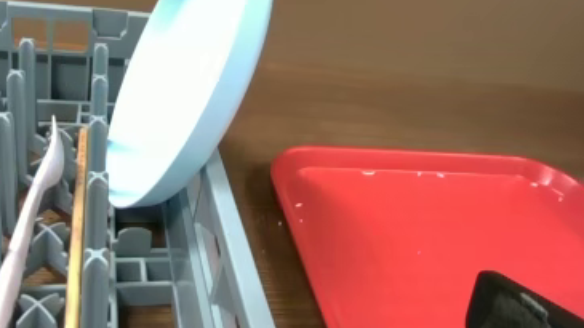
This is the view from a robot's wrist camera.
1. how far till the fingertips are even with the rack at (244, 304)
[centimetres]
6.7
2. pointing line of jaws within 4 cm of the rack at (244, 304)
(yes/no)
no
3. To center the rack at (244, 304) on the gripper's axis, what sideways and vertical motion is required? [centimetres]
right 0.9, down 7.1
